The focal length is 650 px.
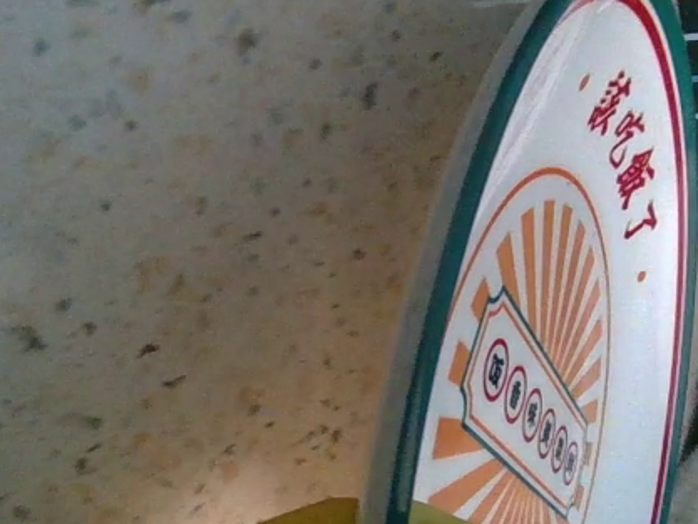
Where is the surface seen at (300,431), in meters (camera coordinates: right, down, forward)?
(-0.008, 0.029, 0.112)

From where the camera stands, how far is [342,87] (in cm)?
10.7

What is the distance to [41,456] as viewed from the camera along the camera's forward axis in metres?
0.077

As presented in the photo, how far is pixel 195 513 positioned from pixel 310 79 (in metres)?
0.068

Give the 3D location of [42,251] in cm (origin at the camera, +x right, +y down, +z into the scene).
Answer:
(-3.5, -0.1, 7.4)

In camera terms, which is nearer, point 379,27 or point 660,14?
point 379,27

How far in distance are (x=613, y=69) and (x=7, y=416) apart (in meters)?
0.136

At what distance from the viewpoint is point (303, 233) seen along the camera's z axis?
0.106 metres

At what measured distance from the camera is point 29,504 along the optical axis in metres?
0.077

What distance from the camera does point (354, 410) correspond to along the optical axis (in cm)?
12.3

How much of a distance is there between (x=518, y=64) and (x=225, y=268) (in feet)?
0.158

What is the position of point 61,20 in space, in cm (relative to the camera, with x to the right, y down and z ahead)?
(-3.1, -2.6, 7.2)

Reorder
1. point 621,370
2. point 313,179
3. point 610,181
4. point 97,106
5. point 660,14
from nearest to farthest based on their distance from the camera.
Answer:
point 97,106 < point 313,179 < point 660,14 < point 610,181 < point 621,370

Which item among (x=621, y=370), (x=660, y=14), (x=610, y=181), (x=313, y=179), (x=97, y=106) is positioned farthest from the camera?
(x=621, y=370)

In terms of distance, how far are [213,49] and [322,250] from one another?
0.037 m

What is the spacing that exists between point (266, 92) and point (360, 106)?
0.069 ft

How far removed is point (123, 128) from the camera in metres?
0.080

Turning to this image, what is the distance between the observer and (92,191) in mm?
78

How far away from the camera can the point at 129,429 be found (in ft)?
0.283

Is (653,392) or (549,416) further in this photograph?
(653,392)

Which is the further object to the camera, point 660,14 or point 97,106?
point 660,14

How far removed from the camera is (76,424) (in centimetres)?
8.0

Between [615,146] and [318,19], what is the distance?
93 mm
